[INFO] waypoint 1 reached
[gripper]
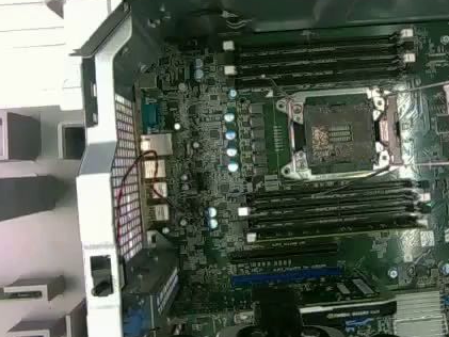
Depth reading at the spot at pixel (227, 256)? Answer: I'd say 0.360 metres.
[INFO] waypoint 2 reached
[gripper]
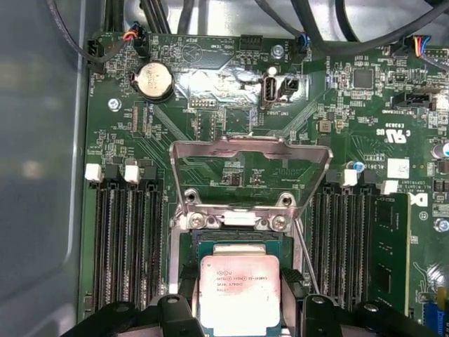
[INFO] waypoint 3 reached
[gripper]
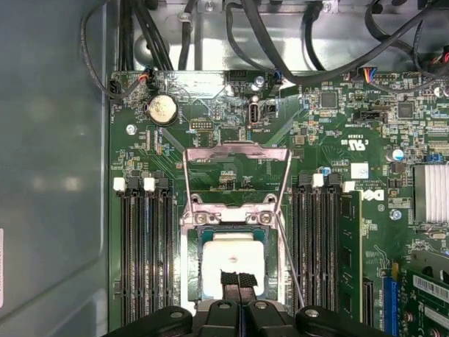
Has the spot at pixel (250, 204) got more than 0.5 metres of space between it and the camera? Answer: nope
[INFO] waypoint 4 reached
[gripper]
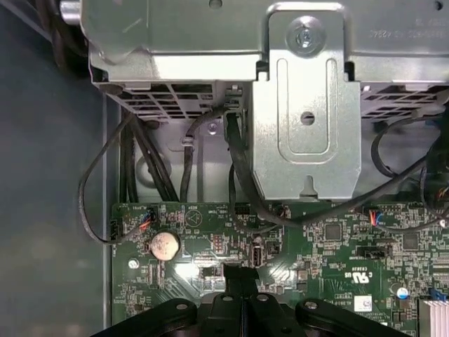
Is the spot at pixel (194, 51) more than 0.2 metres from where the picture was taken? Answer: nope
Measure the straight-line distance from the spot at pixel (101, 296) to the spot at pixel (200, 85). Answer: Around 0.159 metres, point to point.
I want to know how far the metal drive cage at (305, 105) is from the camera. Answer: Roughly 0.124 metres.
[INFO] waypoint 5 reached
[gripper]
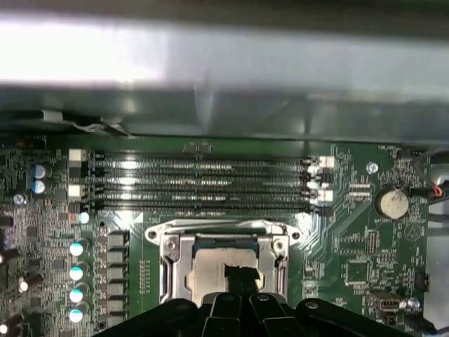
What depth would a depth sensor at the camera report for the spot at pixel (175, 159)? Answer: I'd estimate 0.180 metres.
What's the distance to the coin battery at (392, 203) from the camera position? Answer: It's 0.187 metres away.
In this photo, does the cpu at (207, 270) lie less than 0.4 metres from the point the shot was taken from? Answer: yep
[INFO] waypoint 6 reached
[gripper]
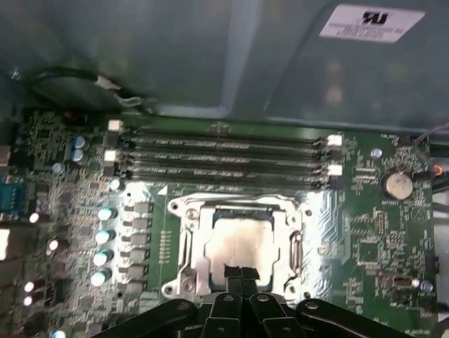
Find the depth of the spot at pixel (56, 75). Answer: Somewhere near 0.141 metres.
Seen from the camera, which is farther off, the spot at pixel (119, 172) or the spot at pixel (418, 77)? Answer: The spot at pixel (119, 172) is the more distant one.
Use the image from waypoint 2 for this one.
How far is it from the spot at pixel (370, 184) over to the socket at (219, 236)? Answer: Roughly 0.086 metres in a straight line.
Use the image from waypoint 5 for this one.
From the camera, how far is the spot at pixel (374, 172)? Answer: I'd say 0.191 metres.
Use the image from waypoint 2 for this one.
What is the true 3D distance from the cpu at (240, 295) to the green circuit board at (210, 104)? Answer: I'd say 0.108 metres.
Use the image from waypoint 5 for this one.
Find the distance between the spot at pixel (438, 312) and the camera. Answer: About 0.214 metres from the camera.
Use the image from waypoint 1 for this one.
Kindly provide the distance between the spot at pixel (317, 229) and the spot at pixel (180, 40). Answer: 0.198 metres
